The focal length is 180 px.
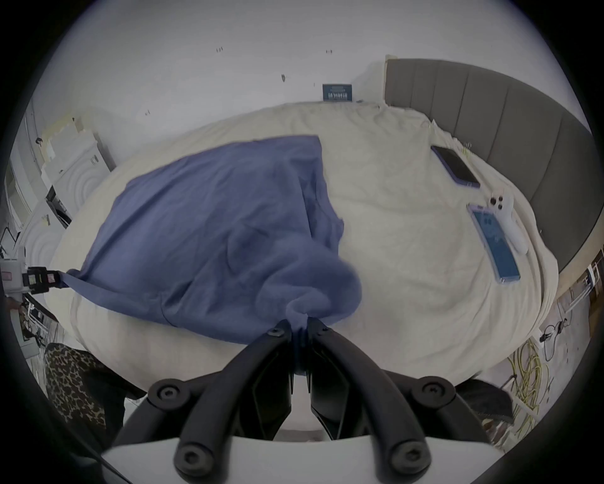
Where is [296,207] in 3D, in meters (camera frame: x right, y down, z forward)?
(-0.008, -0.046, 0.234)

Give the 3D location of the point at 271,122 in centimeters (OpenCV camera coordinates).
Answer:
(-11.3, -43.5, 54.9)

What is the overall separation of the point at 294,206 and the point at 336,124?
404 millimetres

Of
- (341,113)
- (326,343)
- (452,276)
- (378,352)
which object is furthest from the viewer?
(341,113)

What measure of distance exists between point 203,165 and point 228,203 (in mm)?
191

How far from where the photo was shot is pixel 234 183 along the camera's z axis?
283 mm

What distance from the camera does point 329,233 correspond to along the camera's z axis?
0.717ft

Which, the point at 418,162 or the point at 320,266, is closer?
the point at 320,266

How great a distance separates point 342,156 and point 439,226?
23.0 centimetres

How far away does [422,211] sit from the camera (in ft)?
0.770

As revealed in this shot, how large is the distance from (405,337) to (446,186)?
0.299m

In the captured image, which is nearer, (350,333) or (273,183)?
(350,333)

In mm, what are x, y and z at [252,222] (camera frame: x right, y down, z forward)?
(-65, -26, 226)

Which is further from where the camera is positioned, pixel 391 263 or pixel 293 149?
pixel 293 149

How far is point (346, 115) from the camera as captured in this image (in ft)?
1.718

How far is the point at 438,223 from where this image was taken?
8.63 inches

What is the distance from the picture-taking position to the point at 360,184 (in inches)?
11.01

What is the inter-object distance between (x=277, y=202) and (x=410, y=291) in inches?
8.03

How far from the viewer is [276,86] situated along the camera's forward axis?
0.776 meters

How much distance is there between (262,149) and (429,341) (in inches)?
17.20

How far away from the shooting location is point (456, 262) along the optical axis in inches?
7.07

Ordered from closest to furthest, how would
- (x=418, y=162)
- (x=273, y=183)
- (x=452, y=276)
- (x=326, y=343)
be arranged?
(x=326, y=343)
(x=452, y=276)
(x=273, y=183)
(x=418, y=162)

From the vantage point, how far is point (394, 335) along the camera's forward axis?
0.485 feet
